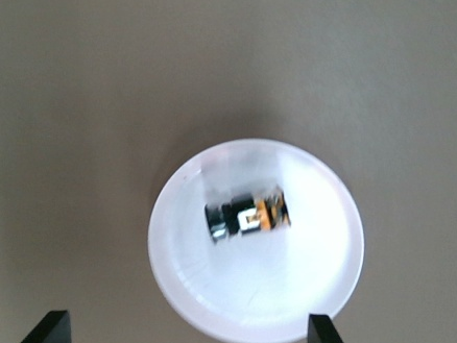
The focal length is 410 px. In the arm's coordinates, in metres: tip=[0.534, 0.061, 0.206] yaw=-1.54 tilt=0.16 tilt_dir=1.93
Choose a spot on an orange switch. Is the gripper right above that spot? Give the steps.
Orange switch: at (246, 216)
Going straight down, the gripper lands at: (234, 217)
Error right in the image ≈ 0.010 m
Error up in the image ≈ 0.002 m
Image right, in the arm's axes = (cos(yaw), sin(yaw)) = (cos(-1.54), sin(-1.54)) = (0.031, -1.000)
Image up, in the arm's axes = (-sin(yaw), cos(yaw)) = (1.000, 0.031)
Move = error right * image right + error up * image up = 0.010 * (0.031, -1.000) + 0.002 * (1.000, 0.031) = (0.002, -0.010) m
New position = tip + move = (0.534, 0.061) + (0.002, -0.010) = (0.536, 0.051) m
Length of the move = sqrt(0.002^2 + (-0.010)^2) = 0.010 m
Lined up (within 0.02 m)? 0.010 < 0.02, so yes
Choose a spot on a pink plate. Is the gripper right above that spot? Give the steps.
Pink plate: at (196, 279)
Going straight down, the gripper lands at: (234, 217)
Error right in the image ≈ -0.039 m
Error up in the image ≈ -0.068 m
Image right, in the arm's axes = (cos(yaw), sin(yaw)) = (cos(-1.54), sin(-1.54)) = (0.031, -1.000)
Image up, in the arm's axes = (-sin(yaw), cos(yaw)) = (1.000, 0.031)
Move = error right * image right + error up * image up = -0.039 * (0.031, -1.000) + (-0.068) * (1.000, 0.031) = (-0.069, 0.037) m
New position = tip + move = (0.534, 0.061) + (-0.069, 0.037) = (0.465, 0.098) m
Length of the move = sqrt((-0.069)^2 + 0.037^2) = 0.078 m
Lined up (within 0.02 m)? 0.078 >= 0.02, so no
